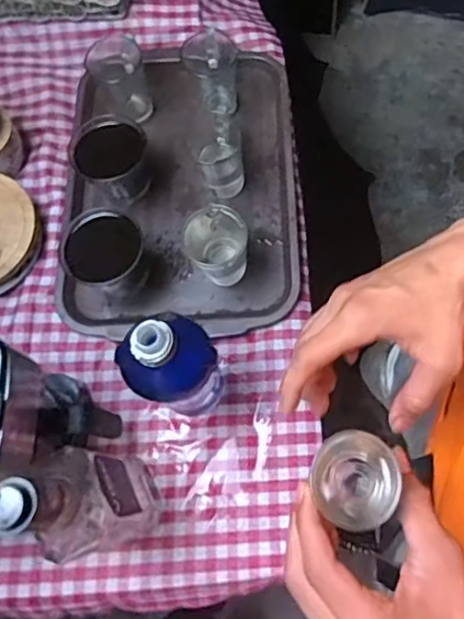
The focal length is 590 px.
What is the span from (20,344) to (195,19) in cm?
50.8

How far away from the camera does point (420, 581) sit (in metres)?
0.317

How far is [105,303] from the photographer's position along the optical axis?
755 millimetres

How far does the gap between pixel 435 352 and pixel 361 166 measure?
47.64 inches

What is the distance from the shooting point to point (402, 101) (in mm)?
1526

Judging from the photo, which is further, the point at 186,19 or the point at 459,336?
the point at 186,19

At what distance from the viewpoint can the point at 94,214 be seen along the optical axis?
2.292 ft

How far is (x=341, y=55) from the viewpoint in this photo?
1.564 m

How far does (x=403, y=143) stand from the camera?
1.491 metres

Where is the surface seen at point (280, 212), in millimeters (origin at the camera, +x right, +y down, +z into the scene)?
(68, -134, 774)

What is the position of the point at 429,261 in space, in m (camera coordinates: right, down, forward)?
(0.125, -0.032, 0.358)

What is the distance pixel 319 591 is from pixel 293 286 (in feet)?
1.520

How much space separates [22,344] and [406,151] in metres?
1.120

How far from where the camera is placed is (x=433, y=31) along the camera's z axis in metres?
1.581

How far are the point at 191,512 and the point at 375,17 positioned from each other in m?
1.463

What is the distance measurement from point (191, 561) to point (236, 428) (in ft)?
0.456

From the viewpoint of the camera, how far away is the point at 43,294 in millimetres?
759

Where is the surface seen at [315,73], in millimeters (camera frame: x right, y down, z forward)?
(233, -660, 1534)

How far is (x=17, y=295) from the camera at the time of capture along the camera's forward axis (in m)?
0.766
